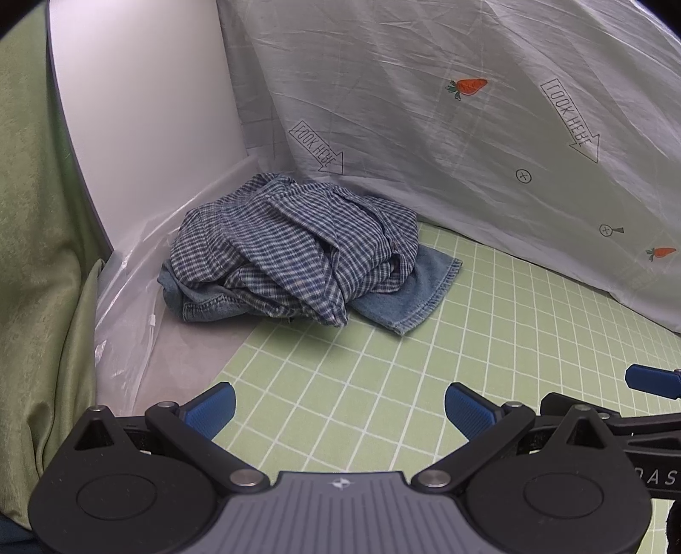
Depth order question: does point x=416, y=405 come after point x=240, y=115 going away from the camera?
No
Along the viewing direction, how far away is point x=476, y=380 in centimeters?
Roughly 34.9 cm
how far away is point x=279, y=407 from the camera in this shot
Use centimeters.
Roughly 32.0 cm
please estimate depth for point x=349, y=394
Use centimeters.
Roughly 33.4 cm
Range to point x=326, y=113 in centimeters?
Roughly 52.9 cm
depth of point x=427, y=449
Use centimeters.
Roughly 28.9 cm
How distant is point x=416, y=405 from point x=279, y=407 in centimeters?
Roughly 14.6 cm
